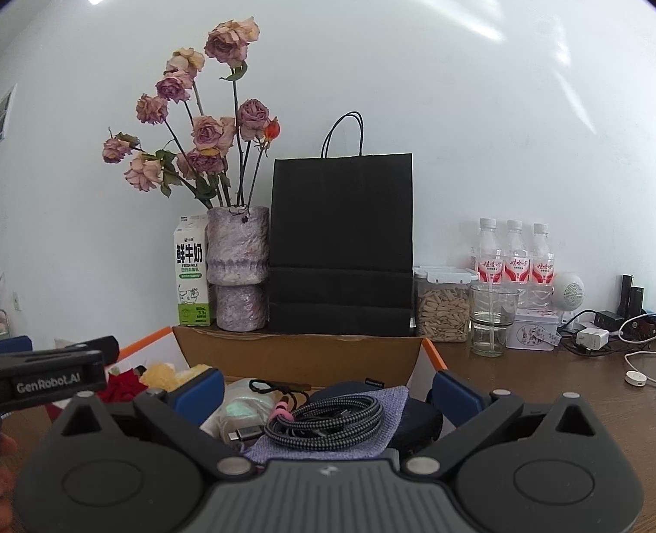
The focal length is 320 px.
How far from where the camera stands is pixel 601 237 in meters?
0.54

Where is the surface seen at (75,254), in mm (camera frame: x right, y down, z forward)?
(-822, -61, 812)

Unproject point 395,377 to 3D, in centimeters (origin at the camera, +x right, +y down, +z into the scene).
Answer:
(8.0, 13.1, 36.0)

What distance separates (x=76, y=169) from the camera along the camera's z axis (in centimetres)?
78.2

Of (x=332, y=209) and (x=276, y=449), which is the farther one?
(x=332, y=209)

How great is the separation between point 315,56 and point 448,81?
0.30m

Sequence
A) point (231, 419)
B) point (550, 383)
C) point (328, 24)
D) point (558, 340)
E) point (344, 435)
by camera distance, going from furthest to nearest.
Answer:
point (328, 24) > point (558, 340) > point (550, 383) > point (231, 419) > point (344, 435)

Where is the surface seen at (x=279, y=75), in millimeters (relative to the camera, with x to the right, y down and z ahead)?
(-110, -440, 639)

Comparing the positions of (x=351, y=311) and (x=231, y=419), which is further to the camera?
(x=351, y=311)

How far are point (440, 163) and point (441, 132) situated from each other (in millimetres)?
69

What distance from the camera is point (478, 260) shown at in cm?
56.4

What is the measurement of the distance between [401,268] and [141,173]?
0.48 metres

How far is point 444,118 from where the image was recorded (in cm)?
59.0

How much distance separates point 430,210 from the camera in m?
0.62

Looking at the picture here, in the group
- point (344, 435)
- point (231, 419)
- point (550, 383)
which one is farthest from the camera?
point (550, 383)

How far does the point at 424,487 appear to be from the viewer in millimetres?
45

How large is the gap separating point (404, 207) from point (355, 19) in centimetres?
50.2

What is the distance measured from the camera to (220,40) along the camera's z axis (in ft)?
1.17

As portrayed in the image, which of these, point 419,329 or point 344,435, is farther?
point 419,329

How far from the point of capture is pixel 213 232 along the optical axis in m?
0.58

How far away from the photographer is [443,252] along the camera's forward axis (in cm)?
62.2

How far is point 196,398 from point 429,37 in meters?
0.79

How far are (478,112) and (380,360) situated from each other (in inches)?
21.87
